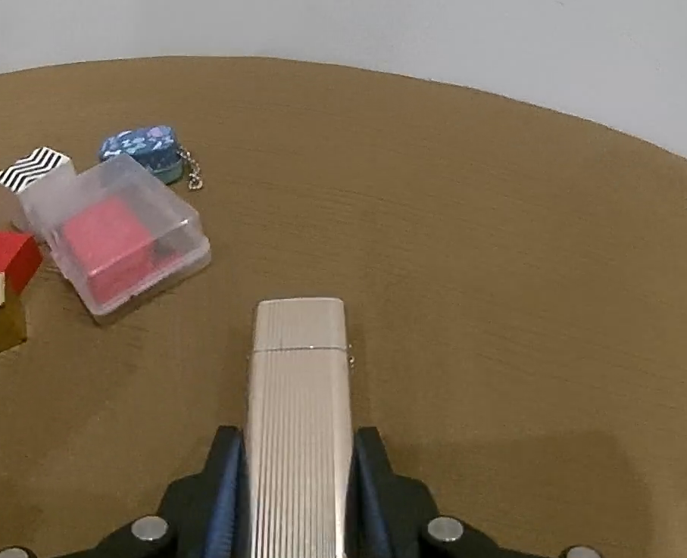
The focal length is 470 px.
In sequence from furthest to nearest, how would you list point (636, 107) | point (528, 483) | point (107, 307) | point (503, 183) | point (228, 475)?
1. point (636, 107)
2. point (503, 183)
3. point (107, 307)
4. point (528, 483)
5. point (228, 475)

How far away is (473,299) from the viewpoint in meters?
0.185

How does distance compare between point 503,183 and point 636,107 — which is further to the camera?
point 636,107

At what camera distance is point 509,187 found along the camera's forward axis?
0.248 m

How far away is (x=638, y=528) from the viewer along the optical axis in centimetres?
11.8

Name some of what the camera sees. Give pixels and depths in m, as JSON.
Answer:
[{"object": "silver ribbed case", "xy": [297, 437], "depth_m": 0.109}]

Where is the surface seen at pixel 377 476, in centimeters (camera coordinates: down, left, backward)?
(4.3, -0.8, -9.4)

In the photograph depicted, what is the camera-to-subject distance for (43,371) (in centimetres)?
14.3

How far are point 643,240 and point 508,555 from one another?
23.1 cm

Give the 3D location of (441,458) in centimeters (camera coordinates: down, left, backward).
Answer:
(5.6, -3.2, -13.5)

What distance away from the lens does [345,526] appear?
0.308 ft

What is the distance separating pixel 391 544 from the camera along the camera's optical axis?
73 mm

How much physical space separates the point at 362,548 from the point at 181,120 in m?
0.273

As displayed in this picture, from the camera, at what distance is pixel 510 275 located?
197 millimetres

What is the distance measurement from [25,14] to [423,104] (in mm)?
431

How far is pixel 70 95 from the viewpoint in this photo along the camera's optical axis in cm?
32.1

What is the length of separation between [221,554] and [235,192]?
17.9 cm

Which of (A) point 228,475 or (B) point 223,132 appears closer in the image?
(A) point 228,475
